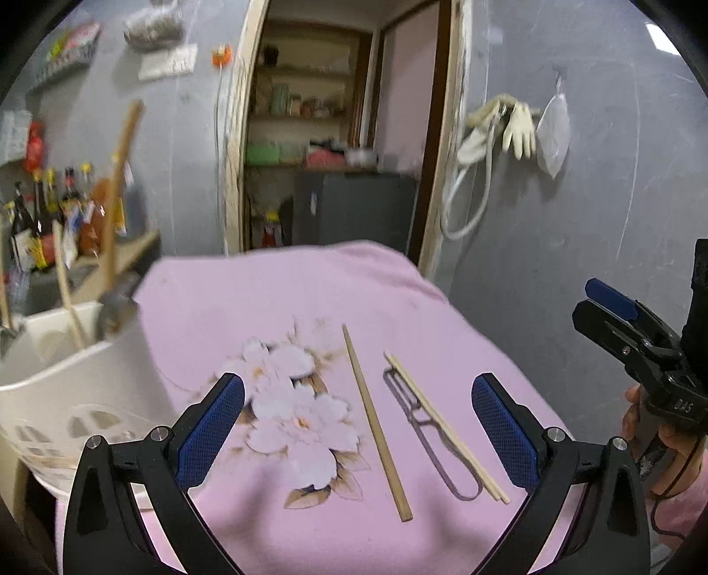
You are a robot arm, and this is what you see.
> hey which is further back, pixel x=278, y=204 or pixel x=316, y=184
Pixel x=278, y=204, by depth.
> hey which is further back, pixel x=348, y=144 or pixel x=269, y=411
Pixel x=348, y=144, by depth.
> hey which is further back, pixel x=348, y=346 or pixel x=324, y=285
Pixel x=324, y=285, by depth.
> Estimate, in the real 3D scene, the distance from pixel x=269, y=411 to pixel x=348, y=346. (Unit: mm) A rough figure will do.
It's about 121 millimetres.
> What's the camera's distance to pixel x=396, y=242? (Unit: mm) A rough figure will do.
1378 millimetres from the camera.
